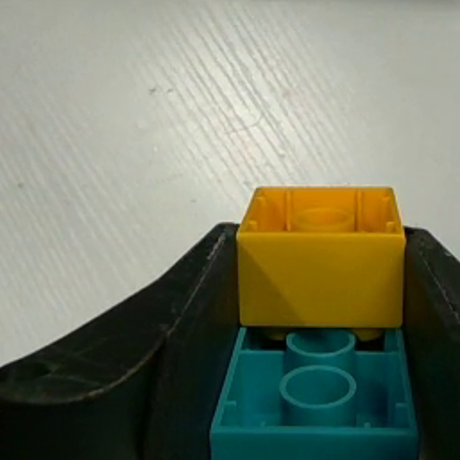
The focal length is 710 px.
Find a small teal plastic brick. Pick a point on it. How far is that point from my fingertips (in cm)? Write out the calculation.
Where the fingertips would meet: at (319, 241), depth ≈ 14.9 cm
Small teal plastic brick: at (315, 423), depth ≈ 10.7 cm
Ahead = object depth − fingertip depth = 10.7 − 14.9 = -4.2 cm
Right of the fingertips ≈ -0.1 cm
Down from the fingertips ≈ 2.2 cm
Total distance = √(ahead² + right² + down²) = √((-4.2)² + (-0.1)² + 2.2²) = 4.7 cm
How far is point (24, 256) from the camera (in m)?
0.285
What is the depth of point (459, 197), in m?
0.334
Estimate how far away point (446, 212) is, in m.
0.330
